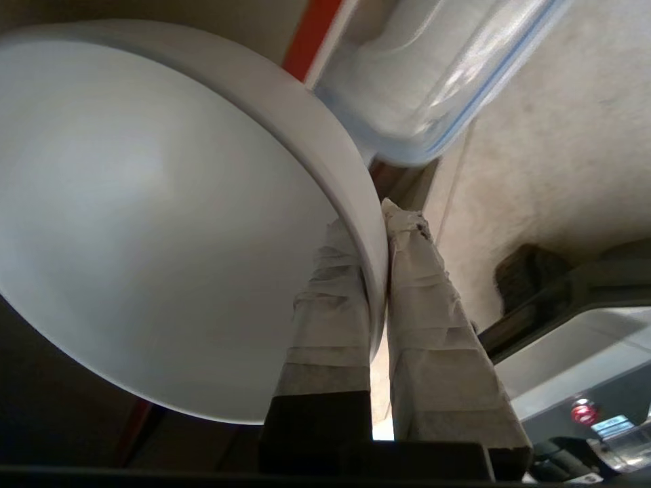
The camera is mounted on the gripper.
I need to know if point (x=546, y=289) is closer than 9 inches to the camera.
no
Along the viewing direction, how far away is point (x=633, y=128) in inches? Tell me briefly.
From where the picture was taken, point (x=633, y=128) is about 21.7 inches away.
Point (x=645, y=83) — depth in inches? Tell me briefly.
The z-distance from the camera to point (x=645, y=83) is 20.5 inches.
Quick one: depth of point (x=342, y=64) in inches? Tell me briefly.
From the viewpoint of this photo, point (x=342, y=64) is 14.1 inches away.
